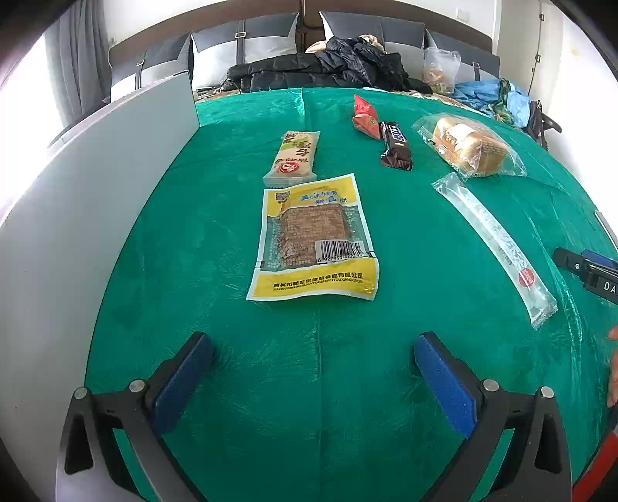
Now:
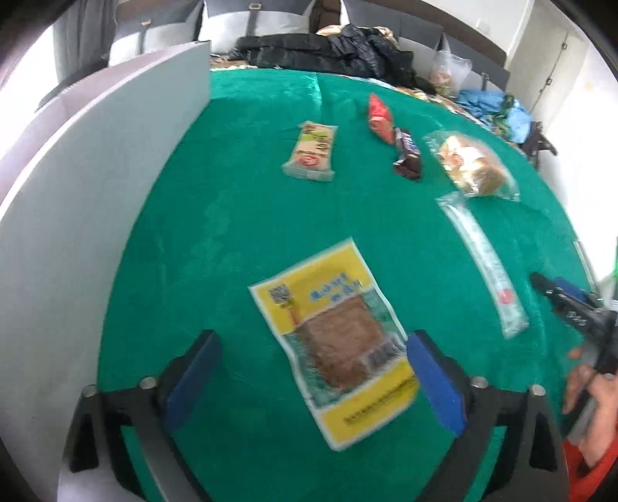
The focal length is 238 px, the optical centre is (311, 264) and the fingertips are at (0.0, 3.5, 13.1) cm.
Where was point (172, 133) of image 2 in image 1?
[161, 160]
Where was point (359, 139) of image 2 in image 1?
[344, 140]
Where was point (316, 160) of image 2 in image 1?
[295, 165]
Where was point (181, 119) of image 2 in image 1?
[168, 148]
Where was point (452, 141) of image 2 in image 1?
[442, 123]
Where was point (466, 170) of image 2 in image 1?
[460, 149]
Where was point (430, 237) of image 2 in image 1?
[429, 223]
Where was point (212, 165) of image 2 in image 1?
[197, 185]
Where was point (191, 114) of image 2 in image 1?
[179, 142]
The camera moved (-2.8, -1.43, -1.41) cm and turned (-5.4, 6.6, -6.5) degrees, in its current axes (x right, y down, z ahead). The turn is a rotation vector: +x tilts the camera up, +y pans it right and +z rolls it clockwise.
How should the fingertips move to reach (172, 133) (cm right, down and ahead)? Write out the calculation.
Same point in image 1: (161, 160)
Lens distortion: too large to triangulate
Estimated depth ≈ 18.1 cm
Right of the camera ≈ -14.0 cm
Down from the camera ≈ -13.3 cm
From the fingertips = (right, down, depth) − fingertips = (-14.0, -13.3, 18.1) − (0.0, 3.5, 13.1) = (-14.0, -16.8, 5.0) cm
Would the fingertips close on that exact spot? no
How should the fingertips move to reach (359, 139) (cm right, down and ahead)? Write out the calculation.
Same point in image 1: (344, 140)
Lens distortion: large, but it has little effect on this depth
With the camera's turn undone = (344, 140) rotated by (5.4, -6.6, 6.5) degrees = (333, 115)
Disparity in x = 333 − 359 = -26 px
Pixels from centre = 333 − 311 = 22 px
Depth = (focal length × move right − pixels from centre × move ahead) / disparity = (238 × (-2.8) − 22 × (-1.41)) / (-26) = (-666.4 − (-31.02)) / (-26) = -635.38 / (-26) = 24.4 cm
Right of the camera ≈ 5.6 cm
Down from the camera ≈ -14.5 cm
From the fingertips = (right, down, depth) − fingertips = (5.6, -14.5, 24.4) − (0.0, 3.5, 13.1) = (5.6, -18.0, 11.3) cm
Would the fingertips close on that exact spot? no
